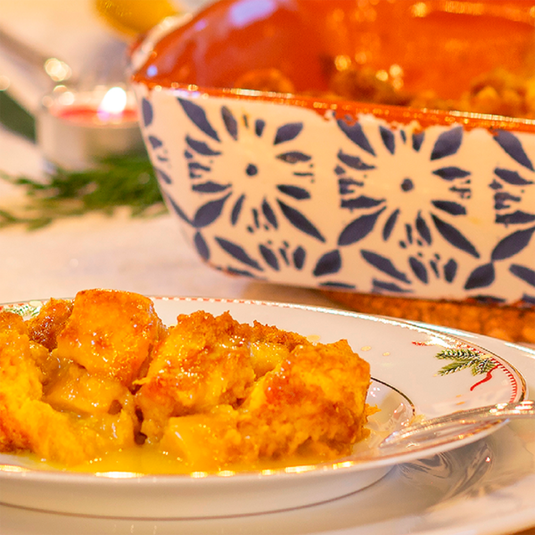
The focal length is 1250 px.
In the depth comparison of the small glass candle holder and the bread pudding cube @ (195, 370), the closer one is the bread pudding cube.
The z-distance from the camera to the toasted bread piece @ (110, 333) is 0.32 m.
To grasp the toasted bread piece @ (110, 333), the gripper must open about 0.03 m.
